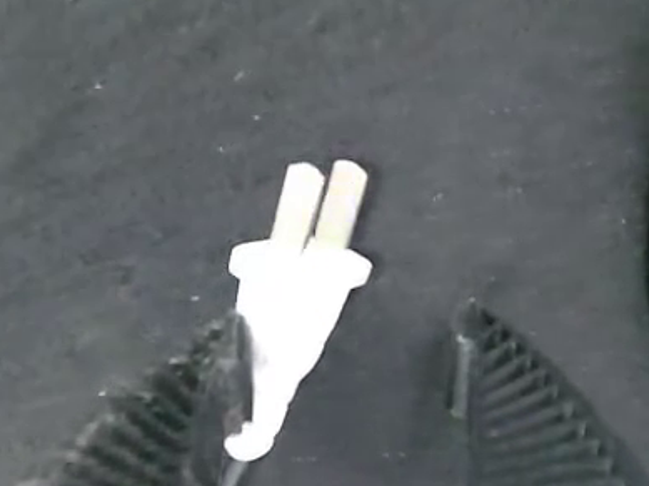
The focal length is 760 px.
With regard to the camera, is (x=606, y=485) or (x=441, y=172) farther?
(x=441, y=172)

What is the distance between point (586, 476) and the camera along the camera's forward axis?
92 mm

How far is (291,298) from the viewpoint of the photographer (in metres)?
0.13

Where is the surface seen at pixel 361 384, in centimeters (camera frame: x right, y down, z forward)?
(0.7, 2.7, 14.4)

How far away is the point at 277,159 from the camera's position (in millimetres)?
125

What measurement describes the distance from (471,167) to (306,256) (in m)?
0.03

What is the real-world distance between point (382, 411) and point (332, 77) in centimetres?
6.5

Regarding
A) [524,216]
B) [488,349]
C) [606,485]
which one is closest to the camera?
[606,485]

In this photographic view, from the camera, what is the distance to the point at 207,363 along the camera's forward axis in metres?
0.11

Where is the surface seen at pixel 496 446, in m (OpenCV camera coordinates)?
(0.022, 0.026, 0.097)

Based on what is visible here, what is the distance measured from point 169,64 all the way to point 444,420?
0.284 ft

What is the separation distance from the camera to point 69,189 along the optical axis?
11.9 cm

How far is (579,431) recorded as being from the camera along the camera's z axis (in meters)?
0.10

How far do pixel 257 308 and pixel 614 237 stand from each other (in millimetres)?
70

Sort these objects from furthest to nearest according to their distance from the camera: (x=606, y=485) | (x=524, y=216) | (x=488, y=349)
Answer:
(x=524, y=216), (x=488, y=349), (x=606, y=485)

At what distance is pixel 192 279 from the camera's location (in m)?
0.13

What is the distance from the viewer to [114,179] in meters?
0.12

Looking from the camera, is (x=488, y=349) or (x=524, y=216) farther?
(x=524, y=216)

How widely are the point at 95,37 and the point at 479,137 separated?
0.07 meters

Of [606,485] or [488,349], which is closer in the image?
[606,485]

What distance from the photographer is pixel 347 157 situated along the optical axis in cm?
12.7

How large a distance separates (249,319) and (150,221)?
0.078 ft

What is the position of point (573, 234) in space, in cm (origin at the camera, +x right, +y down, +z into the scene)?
(4.7, -0.2, 14.3)
